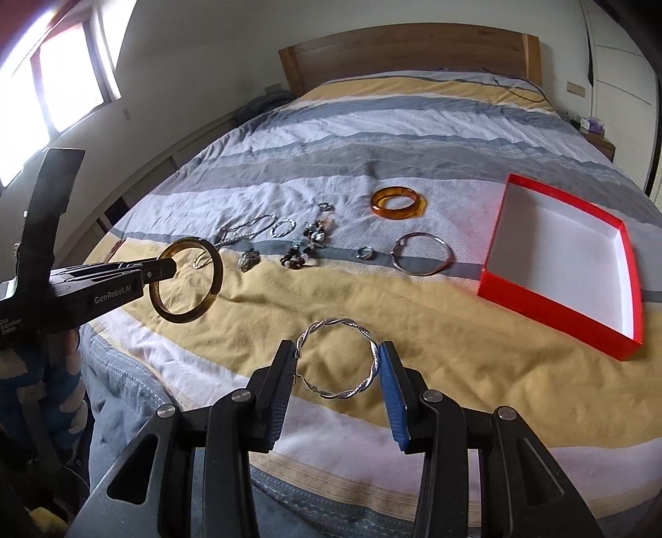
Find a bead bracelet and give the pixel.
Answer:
(306, 244)

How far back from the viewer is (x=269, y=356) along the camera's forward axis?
22.7cm

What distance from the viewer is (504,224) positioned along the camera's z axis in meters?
0.272

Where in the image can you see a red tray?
(621, 335)

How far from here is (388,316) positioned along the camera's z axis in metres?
0.229

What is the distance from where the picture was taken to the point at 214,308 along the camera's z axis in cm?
28.8

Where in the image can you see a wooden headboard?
[406, 54]

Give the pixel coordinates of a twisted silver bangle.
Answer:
(337, 360)

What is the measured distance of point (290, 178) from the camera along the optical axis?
1.585 ft

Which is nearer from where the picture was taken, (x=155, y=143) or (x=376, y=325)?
(x=376, y=325)

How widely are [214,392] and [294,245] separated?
205 mm

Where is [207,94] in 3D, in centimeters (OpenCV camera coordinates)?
(-97.6, -141.9, 135.2)

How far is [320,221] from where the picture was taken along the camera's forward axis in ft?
1.119

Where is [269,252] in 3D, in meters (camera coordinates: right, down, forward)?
(-0.093, -0.041, 0.339)

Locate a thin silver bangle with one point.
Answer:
[422,259]

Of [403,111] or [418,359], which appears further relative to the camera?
[403,111]

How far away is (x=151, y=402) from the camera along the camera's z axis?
0.630 ft

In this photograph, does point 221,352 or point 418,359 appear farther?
point 221,352

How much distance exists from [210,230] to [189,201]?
23.2 cm

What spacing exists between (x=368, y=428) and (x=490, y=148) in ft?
1.855

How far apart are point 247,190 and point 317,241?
0.286m

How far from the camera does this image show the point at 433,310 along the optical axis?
0.219 meters

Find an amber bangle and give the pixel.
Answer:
(397, 203)
